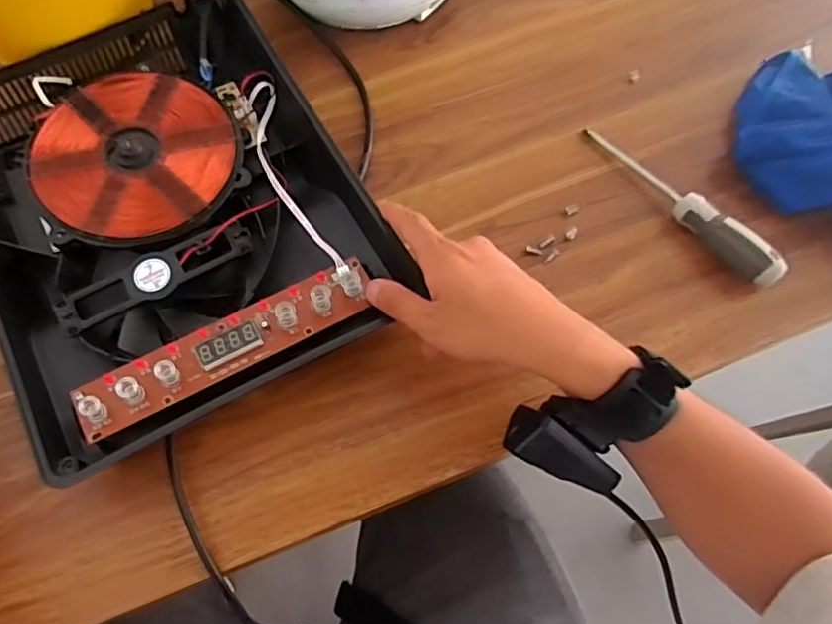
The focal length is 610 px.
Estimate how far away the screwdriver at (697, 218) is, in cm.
47.0
